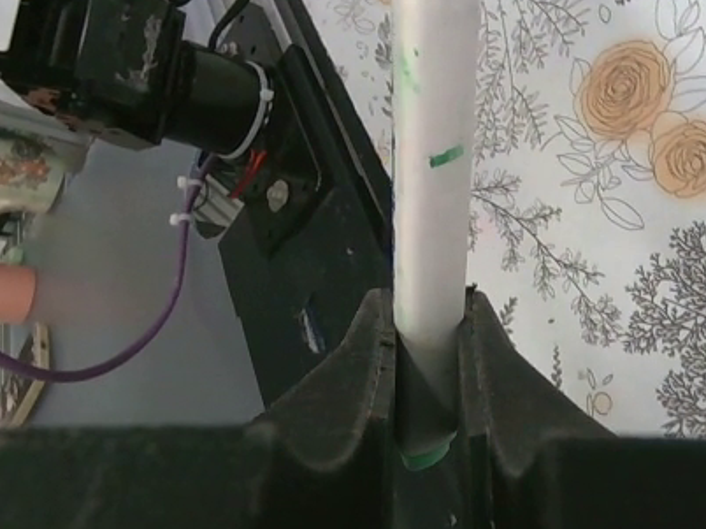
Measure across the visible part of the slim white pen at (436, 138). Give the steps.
Physical size ≈ 1.2 cm
Opposite edges: (394, 138), (473, 138)
Apparent size = 473 - 394 = 79 px
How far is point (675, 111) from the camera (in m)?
0.245
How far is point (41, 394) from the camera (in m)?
0.660
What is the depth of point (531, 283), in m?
0.274
